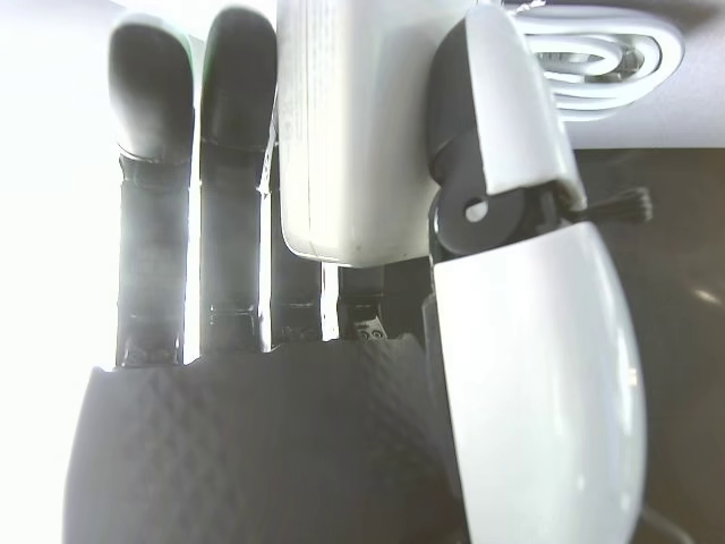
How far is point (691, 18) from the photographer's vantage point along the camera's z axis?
186 millimetres

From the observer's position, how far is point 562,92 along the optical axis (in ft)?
0.707

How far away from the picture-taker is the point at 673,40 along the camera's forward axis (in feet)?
0.571

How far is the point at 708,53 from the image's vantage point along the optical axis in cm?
22.4

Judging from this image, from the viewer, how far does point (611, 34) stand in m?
0.177

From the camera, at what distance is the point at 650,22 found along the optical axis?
0.170 meters

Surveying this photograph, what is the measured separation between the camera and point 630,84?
207mm
